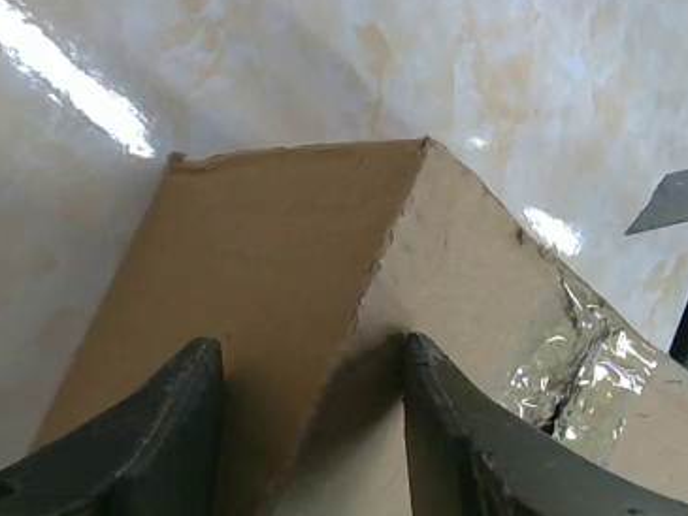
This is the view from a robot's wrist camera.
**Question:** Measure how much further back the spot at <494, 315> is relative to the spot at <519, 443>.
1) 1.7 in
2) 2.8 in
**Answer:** 2)

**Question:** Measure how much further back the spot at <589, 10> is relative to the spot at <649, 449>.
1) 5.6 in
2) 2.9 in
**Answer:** 1)

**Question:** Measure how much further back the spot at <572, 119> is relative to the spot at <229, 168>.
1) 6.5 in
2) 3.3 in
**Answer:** 1)

